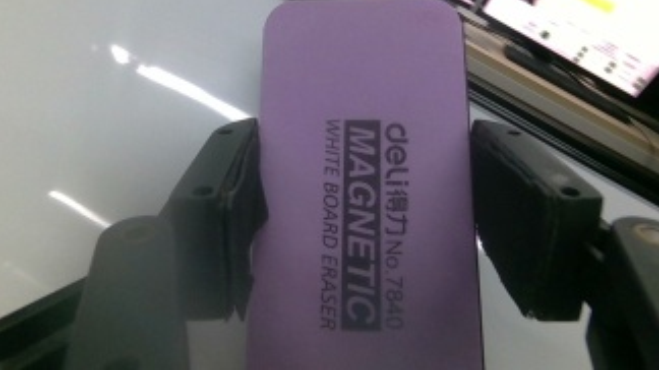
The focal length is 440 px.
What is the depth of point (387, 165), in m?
0.094
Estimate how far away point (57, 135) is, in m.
0.123
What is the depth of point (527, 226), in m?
0.075
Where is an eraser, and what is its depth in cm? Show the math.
Location: (365, 293)
Edges: (263, 183), (468, 183)
Size in the image = 468 - 263 = 205 px
Actual size ≈ 4.3 cm
Distance = focal length × actual size / size in the image = 440 × 4.3 / 205 = 9.2 cm
